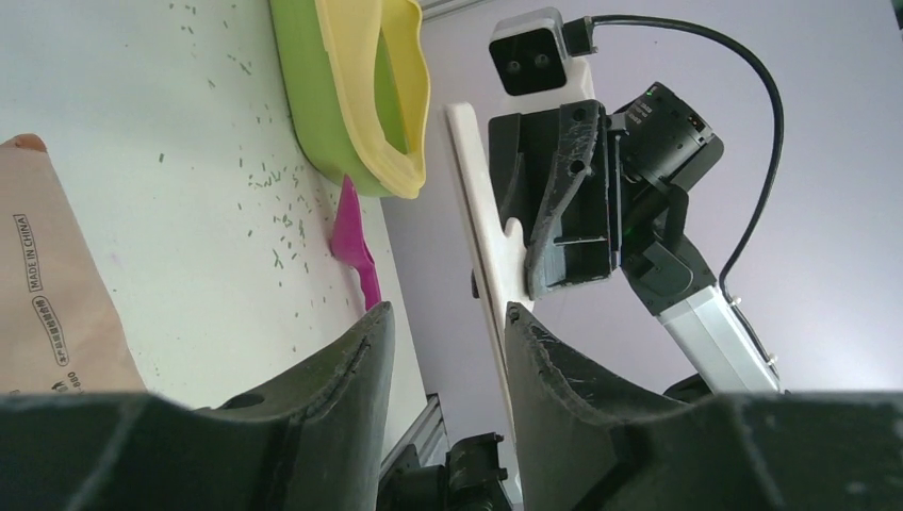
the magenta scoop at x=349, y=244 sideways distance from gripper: Left 12.7 centimeters.
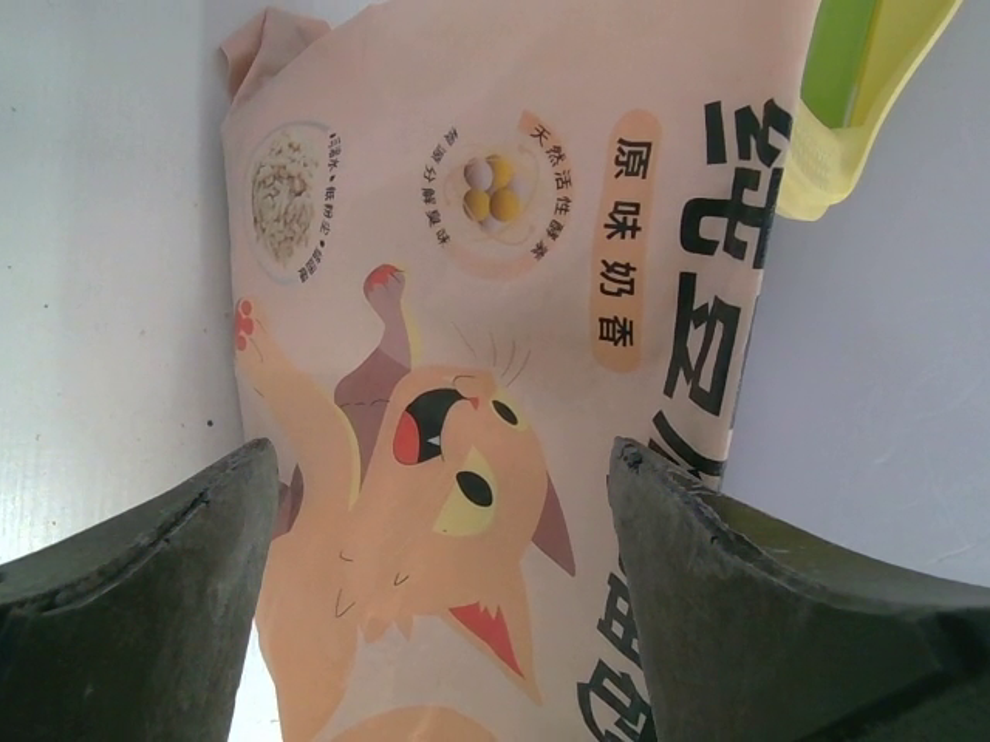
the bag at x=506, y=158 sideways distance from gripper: Right 1.6 centimeters.
